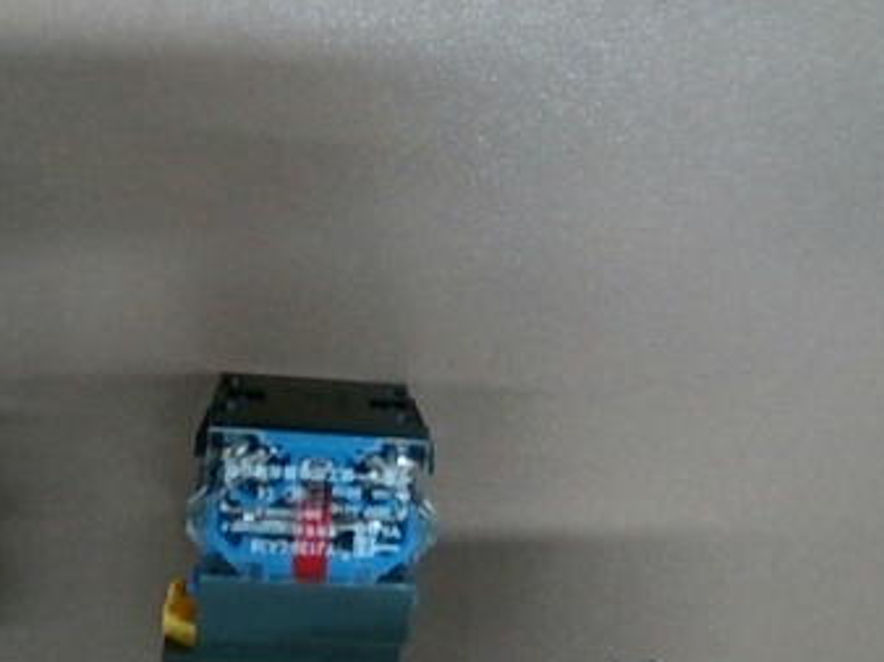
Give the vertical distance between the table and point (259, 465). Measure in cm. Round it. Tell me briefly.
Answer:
It's 2 centimetres up.
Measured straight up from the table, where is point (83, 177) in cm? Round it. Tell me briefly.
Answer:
Its height is 0 centimetres.
